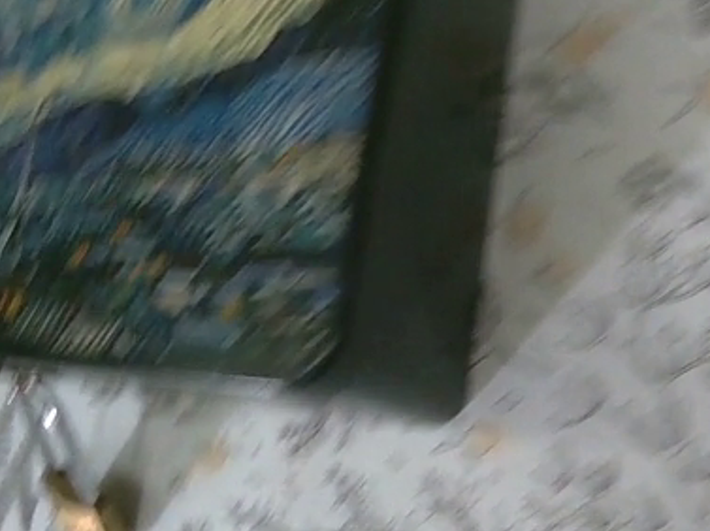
Tell me how far it is between the point at (134, 98) and the point at (613, 119).
[A] 79mm
[B] 138mm
B
For this image, determine the depth of the point at (690, 78).
[A] 362mm
[B] 217mm
B
Calculate the distance from the point at (302, 351) to the point at (64, 8).
[A] 246mm
[B] 836mm
[C] 454mm
[D] 134mm
D
Which of the point at (613, 119) and the point at (302, 351) is the camera farther from?
[A] the point at (302, 351)
[B] the point at (613, 119)
B
Range to the point at (505, 72)?
[A] 244mm
[B] 151mm
[C] 634mm
[D] 393mm
A
What is the distance between the camera and the point at (134, 98)?
[A] 98mm
[B] 195mm
[C] 50mm
[D] 387mm
B
need distance the point at (594, 481) to the point at (690, 78)
[A] 810mm
[B] 433mm
[C] 231mm
[D] 123mm
D
